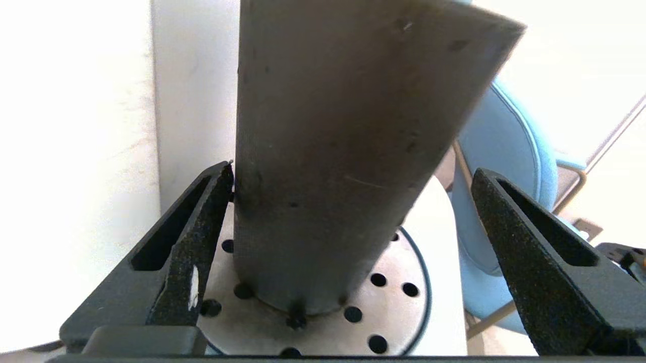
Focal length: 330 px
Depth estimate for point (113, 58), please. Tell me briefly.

10 cm, roughly.

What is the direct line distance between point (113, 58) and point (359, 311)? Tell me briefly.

Close to 15 cm.

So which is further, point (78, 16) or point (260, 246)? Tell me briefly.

Point (260, 246) is further away.

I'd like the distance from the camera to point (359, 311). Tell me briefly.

Estimated at 16 cm.

